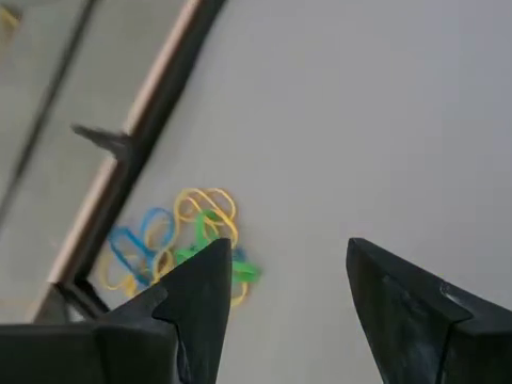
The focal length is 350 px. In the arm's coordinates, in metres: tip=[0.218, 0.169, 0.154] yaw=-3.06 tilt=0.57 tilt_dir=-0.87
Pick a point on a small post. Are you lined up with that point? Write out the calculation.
Small post: pixel (92, 136)
Spot straight below the gripper: (347, 242)
Gap right in the picture ≈ -0.236 m
Gap up in the picture ≈ 0.103 m
Picture right, in the arm's axes = (cos(yaw), sin(yaw)) = (cos(-3.06), sin(-3.06)) = (-0.997, -0.082)
Picture up, in the arm's axes = (-sin(yaw), cos(yaw)) = (0.082, -0.997)
Move = gap right · picture right + gap up · picture up = -0.236 · (-0.997, -0.082) + 0.103 · (0.082, -0.997) = (0.244, -0.083) m
Target = tip + move = (0.218, 0.169) + (0.244, -0.083) = (0.462, 0.086) m
Distance to move = √(0.244² + (-0.083)²) = 0.258 m
Lined up (within 0.02 m)? 0.258 ≥ 0.02, so no
